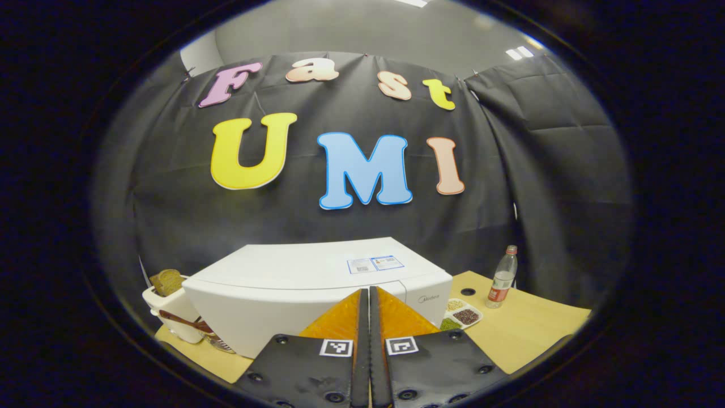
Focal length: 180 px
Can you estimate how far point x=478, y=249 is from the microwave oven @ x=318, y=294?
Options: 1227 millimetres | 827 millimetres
827 millimetres
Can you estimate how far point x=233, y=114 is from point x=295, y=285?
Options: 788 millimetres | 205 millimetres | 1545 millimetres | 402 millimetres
788 millimetres
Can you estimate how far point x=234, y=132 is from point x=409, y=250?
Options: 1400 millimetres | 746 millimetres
746 millimetres
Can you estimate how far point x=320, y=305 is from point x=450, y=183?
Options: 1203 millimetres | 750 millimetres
750 millimetres
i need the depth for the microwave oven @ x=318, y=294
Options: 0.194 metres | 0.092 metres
0.194 metres
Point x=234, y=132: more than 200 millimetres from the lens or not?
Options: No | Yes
Yes
